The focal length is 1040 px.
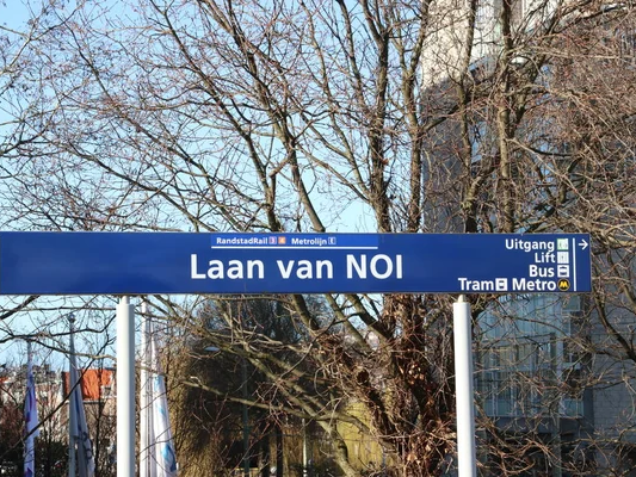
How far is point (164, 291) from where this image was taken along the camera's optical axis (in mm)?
5880

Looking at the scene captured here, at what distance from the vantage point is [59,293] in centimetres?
572

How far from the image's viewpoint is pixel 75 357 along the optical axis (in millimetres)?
12355

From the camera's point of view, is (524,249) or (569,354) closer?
(524,249)

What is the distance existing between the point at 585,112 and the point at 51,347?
585cm

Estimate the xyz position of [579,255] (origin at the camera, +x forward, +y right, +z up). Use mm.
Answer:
(6333, 1596, -106)

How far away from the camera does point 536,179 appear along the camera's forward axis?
34.4 feet

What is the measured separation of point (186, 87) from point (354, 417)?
3.67 m

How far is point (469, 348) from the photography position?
6.51 m

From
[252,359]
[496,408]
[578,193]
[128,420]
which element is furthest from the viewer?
[496,408]

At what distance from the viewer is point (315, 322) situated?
10.6 m

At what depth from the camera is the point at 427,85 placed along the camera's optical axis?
431 inches

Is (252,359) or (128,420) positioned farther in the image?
(252,359)

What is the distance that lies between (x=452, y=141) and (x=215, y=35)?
2630 mm

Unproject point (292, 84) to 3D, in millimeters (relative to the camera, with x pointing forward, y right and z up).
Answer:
(10090, -243, 1498)

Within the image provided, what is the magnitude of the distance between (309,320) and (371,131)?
78.1 inches

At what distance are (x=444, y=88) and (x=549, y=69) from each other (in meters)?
1.15

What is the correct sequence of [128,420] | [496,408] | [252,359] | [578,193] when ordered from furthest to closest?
[496,408]
[252,359]
[578,193]
[128,420]

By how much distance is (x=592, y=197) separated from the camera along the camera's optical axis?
999 cm

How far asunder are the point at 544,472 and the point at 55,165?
5873mm

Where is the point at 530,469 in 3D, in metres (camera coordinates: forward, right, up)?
(10.15, 2.08, -2.26)

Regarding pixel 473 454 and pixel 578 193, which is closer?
pixel 473 454

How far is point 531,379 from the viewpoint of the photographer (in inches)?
413
